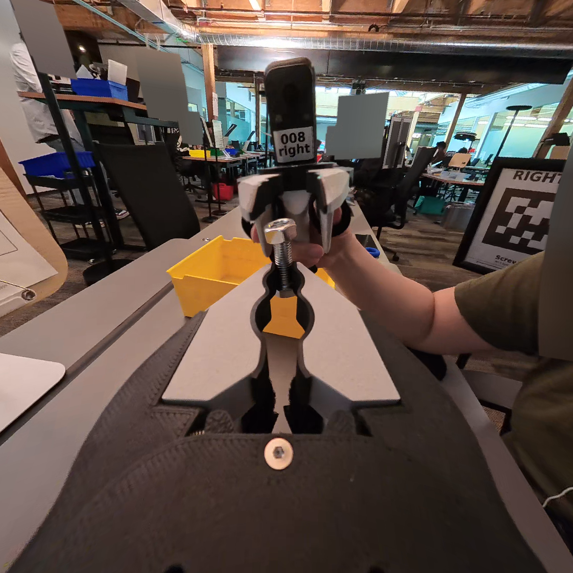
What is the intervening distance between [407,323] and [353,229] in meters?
0.90

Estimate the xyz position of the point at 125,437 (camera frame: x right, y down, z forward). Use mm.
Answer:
(-38, 36, 57)

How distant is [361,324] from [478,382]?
609 millimetres

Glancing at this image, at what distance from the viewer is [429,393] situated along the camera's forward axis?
0.07 metres

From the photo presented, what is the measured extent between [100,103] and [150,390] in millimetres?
2563

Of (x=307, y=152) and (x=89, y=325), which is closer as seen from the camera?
(x=307, y=152)

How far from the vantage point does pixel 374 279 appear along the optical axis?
353 mm

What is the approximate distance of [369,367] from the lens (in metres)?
0.07

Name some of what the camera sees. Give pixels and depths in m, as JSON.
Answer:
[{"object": "silver bolt", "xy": [283, 263], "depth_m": 0.131}, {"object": "silver nut", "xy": [280, 233], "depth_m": 0.119}, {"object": "grey table", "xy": [93, 319], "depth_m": 0.447}]

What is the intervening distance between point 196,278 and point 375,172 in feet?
6.37

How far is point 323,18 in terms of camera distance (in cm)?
431.3

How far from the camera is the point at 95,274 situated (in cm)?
180.8

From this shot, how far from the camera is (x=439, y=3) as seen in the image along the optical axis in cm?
392.4

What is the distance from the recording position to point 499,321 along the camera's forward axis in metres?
0.30

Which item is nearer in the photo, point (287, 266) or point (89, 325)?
point (287, 266)

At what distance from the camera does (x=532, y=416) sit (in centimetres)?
26.9

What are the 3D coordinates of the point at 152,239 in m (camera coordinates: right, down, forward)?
(-0.502, -0.175, 0.901)
